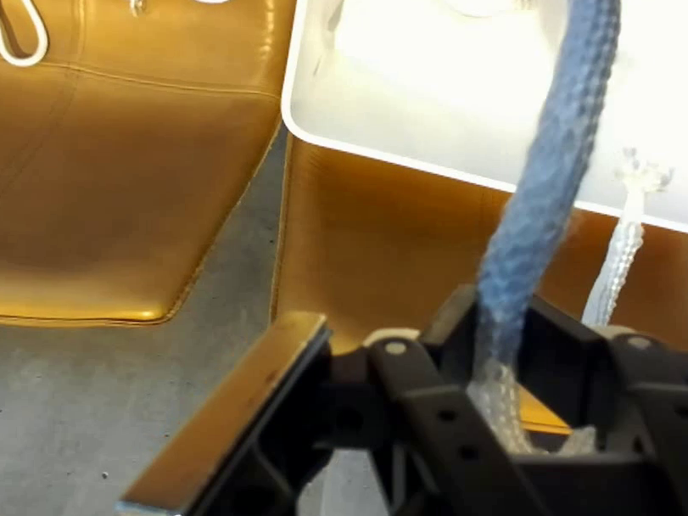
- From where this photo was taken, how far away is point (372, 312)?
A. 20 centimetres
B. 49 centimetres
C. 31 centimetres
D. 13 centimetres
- B.
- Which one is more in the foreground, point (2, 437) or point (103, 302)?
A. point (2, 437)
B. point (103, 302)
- B.
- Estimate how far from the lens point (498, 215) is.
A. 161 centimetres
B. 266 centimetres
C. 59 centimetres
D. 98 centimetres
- C.
